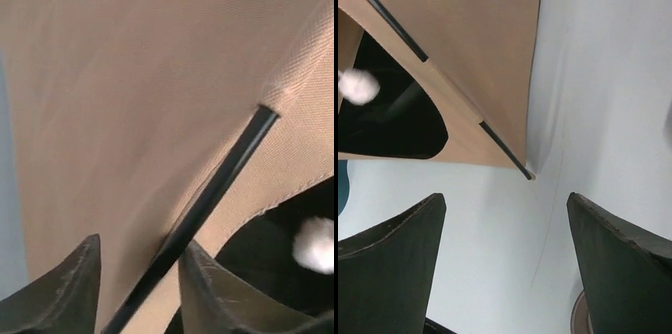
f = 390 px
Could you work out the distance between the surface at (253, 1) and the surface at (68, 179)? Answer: 5.5 inches
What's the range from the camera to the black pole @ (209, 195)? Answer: 4.9 inches
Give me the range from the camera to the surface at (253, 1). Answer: 5.3 inches
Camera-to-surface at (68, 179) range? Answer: 8.8 inches
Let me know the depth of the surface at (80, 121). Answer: 8.5 inches
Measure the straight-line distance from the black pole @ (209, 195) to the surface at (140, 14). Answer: 3.9 inches
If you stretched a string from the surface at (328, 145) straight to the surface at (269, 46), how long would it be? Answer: 1.8 inches
